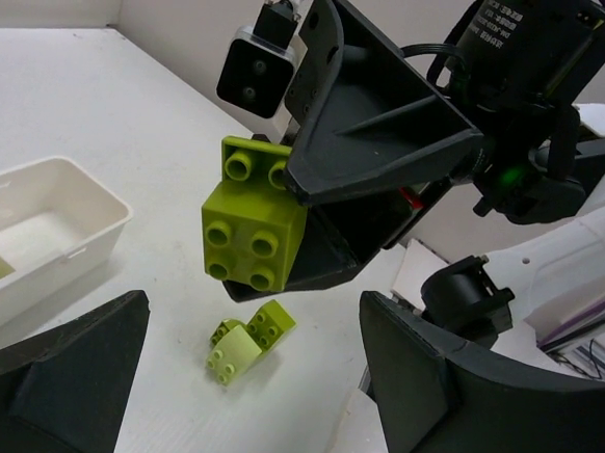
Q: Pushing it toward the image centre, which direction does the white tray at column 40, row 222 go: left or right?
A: right
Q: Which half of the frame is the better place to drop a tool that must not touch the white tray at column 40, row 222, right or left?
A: right
